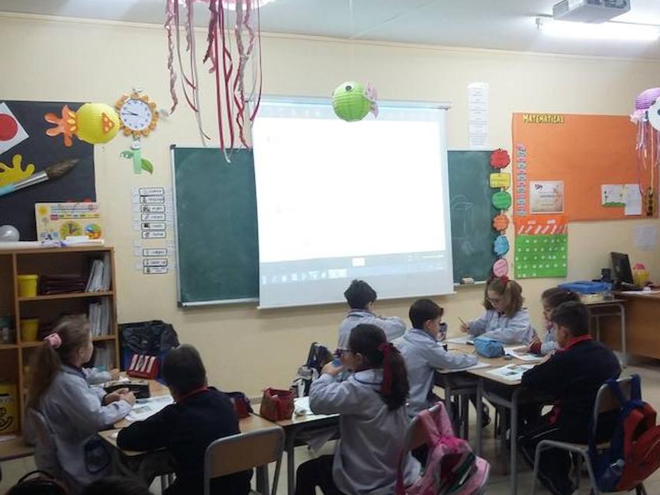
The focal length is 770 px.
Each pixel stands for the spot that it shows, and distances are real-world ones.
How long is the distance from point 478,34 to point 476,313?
2569mm

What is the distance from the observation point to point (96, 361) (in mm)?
5655

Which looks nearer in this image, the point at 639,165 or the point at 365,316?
the point at 365,316

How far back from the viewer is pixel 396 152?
272 inches

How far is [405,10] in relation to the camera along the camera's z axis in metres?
5.84

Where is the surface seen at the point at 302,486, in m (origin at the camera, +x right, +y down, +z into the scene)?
(-0.13, 1.13, 3.62)

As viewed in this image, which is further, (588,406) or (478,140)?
(478,140)

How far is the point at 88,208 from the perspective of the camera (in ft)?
19.1

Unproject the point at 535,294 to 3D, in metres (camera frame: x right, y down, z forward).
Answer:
(2.06, 0.47, 7.65)

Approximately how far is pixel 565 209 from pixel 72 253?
4.72 m

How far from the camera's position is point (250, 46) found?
330cm

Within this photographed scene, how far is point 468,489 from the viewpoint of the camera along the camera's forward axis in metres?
3.19

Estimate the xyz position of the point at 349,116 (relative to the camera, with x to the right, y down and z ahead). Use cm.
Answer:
(13, -88, 521)

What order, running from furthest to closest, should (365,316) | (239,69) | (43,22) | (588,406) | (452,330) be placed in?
(452,330) > (43,22) > (365,316) > (588,406) > (239,69)

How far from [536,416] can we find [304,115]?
316 centimetres

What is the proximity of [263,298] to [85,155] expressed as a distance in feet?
5.86

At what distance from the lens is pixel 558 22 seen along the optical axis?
646 centimetres

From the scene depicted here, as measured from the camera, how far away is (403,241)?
6.95 m

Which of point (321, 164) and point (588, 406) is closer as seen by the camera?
point (588, 406)

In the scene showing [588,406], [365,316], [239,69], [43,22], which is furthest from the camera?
[43,22]

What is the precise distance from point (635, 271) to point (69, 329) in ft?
20.0

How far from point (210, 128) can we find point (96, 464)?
3322mm

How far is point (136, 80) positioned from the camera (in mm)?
6019
